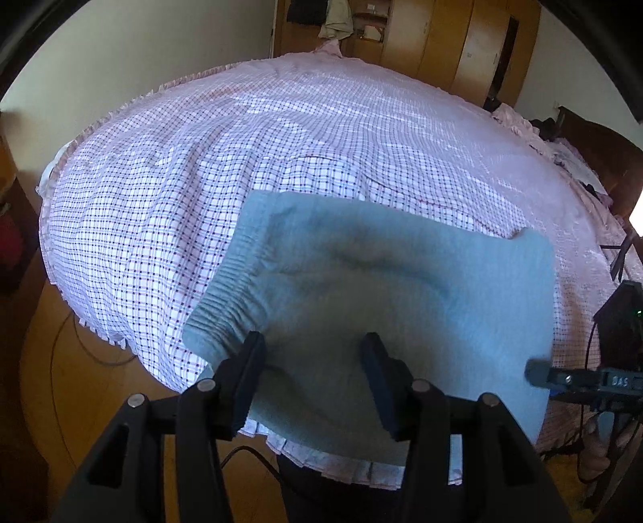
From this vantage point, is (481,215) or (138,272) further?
(481,215)

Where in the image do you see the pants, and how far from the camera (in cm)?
(394, 298), 15.4 cm

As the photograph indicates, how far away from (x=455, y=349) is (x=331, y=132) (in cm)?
25.3

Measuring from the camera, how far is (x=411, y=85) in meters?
0.701

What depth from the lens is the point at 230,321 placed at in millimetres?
127

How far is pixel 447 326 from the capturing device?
0.490ft

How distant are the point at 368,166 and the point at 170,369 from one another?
24.3cm

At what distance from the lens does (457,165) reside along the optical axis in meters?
0.259

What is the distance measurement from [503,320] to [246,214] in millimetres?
220

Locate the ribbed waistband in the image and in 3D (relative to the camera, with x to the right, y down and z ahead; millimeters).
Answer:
[225, 306], at (-48, 19, 132)

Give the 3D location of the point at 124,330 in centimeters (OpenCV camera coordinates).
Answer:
(-18.0, 5.5, 18.2)

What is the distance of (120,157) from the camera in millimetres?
199

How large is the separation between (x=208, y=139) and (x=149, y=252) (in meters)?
0.137

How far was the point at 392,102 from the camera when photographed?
1.318 ft

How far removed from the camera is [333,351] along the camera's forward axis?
0.131 metres

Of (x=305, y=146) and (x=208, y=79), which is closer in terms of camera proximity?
(x=305, y=146)

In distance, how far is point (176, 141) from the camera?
215mm

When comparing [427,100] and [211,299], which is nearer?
[211,299]

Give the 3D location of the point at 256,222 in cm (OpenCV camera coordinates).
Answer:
(-4.0, -3.6, 17.2)
